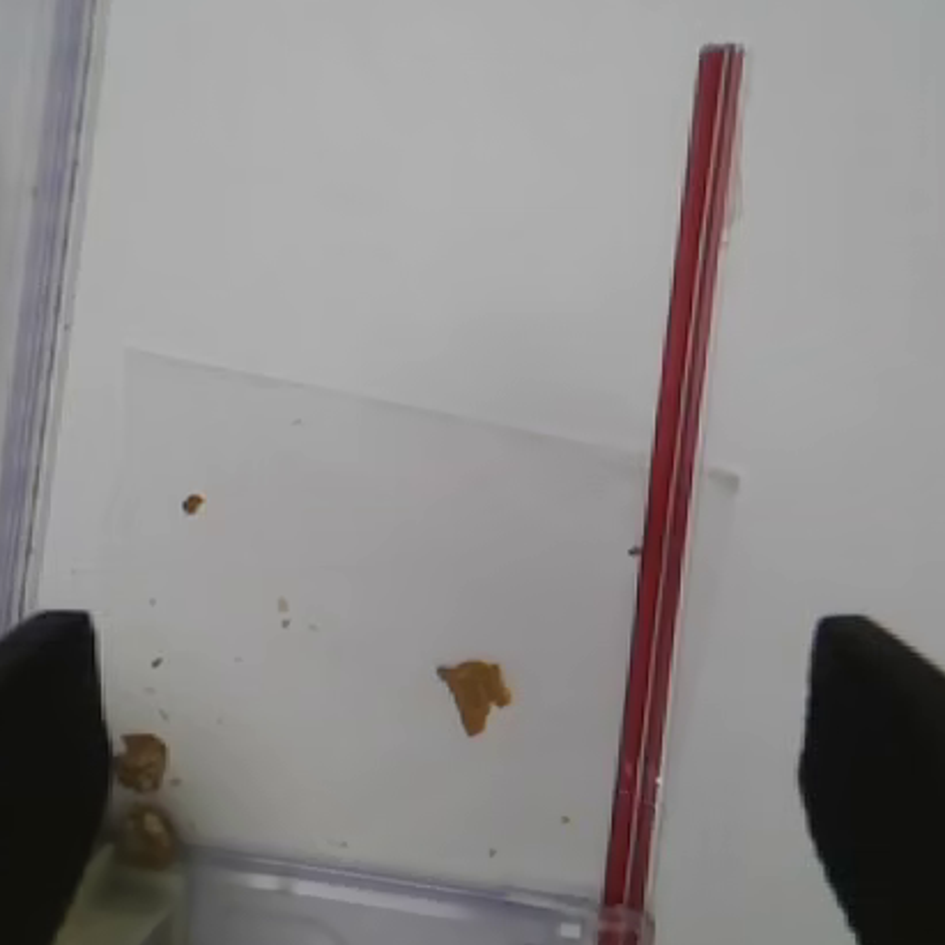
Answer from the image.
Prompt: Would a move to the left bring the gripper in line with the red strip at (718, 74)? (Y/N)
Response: N

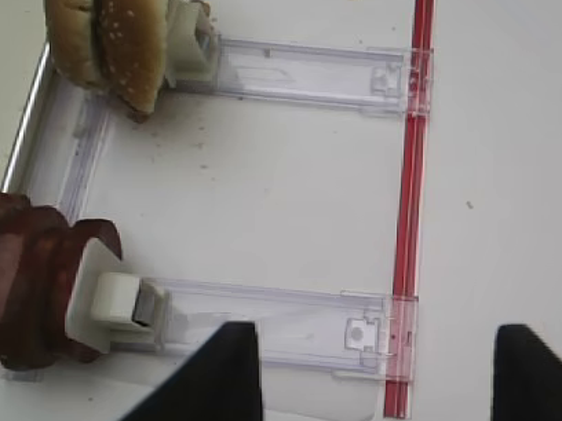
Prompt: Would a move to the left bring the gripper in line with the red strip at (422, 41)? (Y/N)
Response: N

